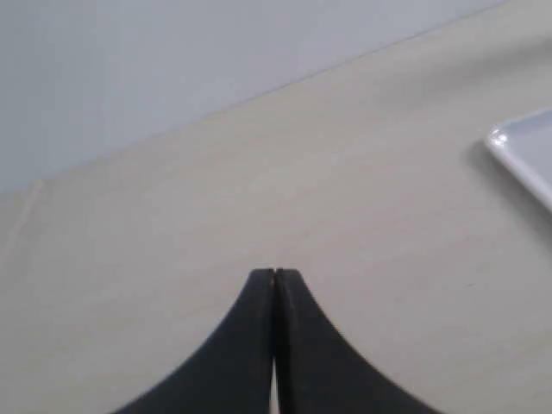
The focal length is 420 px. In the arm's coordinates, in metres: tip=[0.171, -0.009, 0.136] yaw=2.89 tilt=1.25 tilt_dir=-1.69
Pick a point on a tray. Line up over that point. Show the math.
Tray: at (526, 151)
Where the gripper would land: below the picture
Gap right in the picture ≈ 0.158 m
Gap up in the picture ≈ 0.222 m
Picture right, in the arm's axes = (cos(yaw), sin(yaw)) = (cos(2.89), sin(2.89)) = (-0.969, 0.249)
Picture up, in the arm's axes = (-sin(yaw), cos(yaw)) = (-0.249, -0.969)
Move = gap right * picture right + gap up * picture up = 0.158 * (-0.969, 0.249) + 0.222 * (-0.249, -0.969) = (-0.208, -0.176) m
Goal = tip + move = (0.171, -0.009) + (-0.208, -0.176) = (-0.037, -0.185) m
Distance to move = sqrt((-0.208)^2 + (-0.176)^2) = 0.272 m
Lined up before the move (within 0.02 m)? 0.272 >= 0.02, so no
